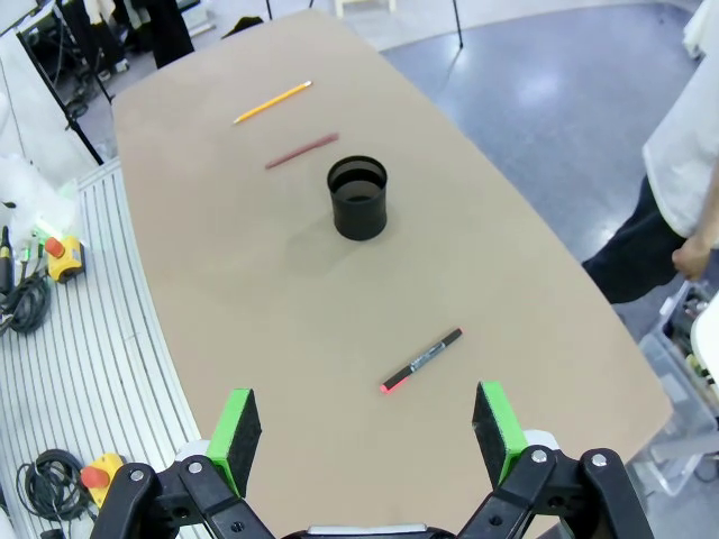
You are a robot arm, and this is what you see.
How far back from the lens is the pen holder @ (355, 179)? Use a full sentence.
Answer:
From the lens, the pen holder @ (355, 179) is about 23.3 inches away.
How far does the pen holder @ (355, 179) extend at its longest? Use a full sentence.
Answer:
A ruler laid along the pen holder @ (355, 179) would read about 4.8 inches.
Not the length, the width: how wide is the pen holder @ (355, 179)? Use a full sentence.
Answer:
A grasp on the pen holder @ (355, 179) requires a jaw opening of about 2.8 inches.
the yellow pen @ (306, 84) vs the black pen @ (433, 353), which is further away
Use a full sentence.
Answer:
Looking at the yellow pen @ (306, 84) and the black pen @ (433, 353), the one further back is the yellow pen.
